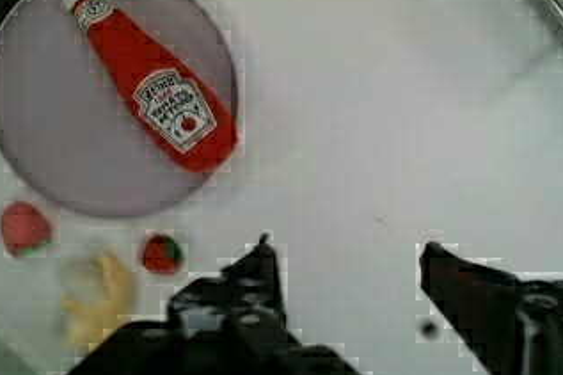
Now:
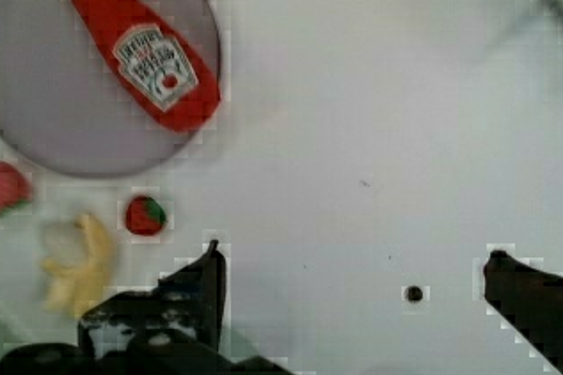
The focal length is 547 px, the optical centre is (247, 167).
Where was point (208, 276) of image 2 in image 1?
on the gripper
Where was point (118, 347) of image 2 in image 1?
on the gripper
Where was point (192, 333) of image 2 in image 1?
on the gripper
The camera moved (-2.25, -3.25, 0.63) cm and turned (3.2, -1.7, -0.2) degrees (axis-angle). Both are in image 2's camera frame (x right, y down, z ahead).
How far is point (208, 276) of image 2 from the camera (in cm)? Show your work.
In image 1: it moves with the camera, so can't triangulate
Estimated depth ≈ 13.6 cm
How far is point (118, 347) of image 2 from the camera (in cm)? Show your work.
In image 1: it moves with the camera, so can't triangulate
Estimated depth ≈ 10.3 cm
